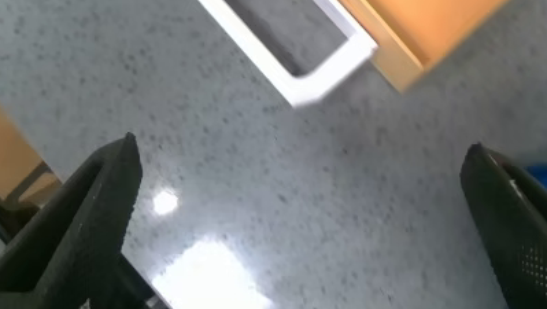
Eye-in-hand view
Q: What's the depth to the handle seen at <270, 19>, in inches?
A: 11.9
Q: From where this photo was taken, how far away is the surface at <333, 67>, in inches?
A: 10.2
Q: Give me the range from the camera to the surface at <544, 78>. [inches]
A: 11.2
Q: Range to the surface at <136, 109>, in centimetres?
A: 30.7
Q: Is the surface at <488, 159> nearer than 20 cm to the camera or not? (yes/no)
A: Yes
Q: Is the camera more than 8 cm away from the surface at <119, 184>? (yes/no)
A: Yes
